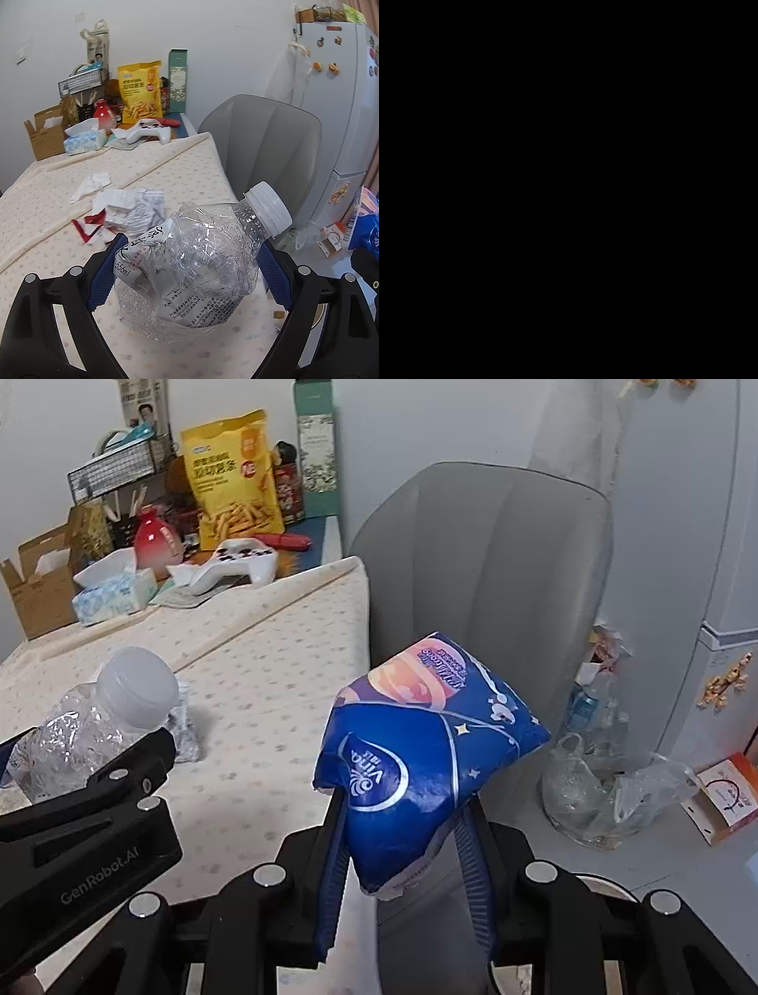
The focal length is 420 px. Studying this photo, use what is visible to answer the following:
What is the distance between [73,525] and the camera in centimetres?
56.7

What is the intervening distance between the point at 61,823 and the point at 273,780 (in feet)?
0.75

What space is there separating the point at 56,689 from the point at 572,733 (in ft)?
3.47

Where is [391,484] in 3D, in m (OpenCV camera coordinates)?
(0.027, -0.521, 1.004)

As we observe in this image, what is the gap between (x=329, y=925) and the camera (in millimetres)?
74

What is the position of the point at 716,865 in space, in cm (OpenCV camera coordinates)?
(93.1, 50.3, 81.7)

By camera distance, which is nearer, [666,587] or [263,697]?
[263,697]

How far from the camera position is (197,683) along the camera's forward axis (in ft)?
1.43

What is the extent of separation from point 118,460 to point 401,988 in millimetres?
1361

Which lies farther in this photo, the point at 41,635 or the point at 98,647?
the point at 41,635

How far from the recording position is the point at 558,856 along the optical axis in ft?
3.15

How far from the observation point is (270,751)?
0.35 meters

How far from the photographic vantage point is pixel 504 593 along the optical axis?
0.56 metres

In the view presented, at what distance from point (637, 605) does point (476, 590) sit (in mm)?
629

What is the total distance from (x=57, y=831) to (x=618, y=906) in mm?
133

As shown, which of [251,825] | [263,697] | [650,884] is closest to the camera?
[251,825]

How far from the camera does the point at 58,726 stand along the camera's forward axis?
14.4cm

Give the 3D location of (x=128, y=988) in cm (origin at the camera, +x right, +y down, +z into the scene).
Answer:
(-4.0, 4.7, 4.5)

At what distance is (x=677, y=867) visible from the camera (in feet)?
2.80

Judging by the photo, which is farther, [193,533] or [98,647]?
[193,533]

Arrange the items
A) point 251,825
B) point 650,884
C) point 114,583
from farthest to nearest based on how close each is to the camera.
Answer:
point 650,884, point 114,583, point 251,825

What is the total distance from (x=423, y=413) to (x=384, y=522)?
459 mm

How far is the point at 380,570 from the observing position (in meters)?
0.71
